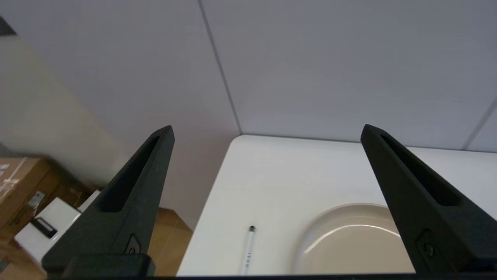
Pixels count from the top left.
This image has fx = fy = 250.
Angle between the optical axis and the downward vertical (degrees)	45°
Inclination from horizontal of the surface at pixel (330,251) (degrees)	6°
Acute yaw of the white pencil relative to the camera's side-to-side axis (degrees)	79°
